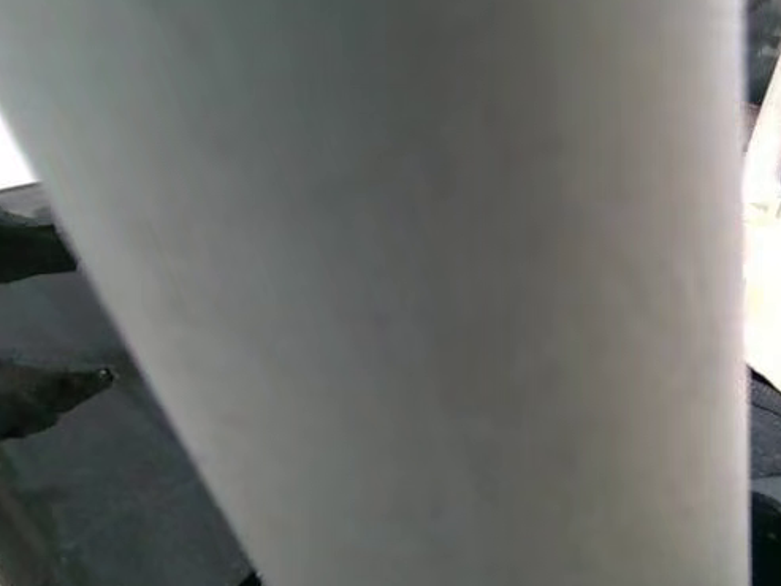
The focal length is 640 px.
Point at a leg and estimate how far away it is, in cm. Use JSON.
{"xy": [426, 263], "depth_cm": 4.8}
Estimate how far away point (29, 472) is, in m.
0.24
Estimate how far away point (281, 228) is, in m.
0.05
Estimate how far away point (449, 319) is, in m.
0.05
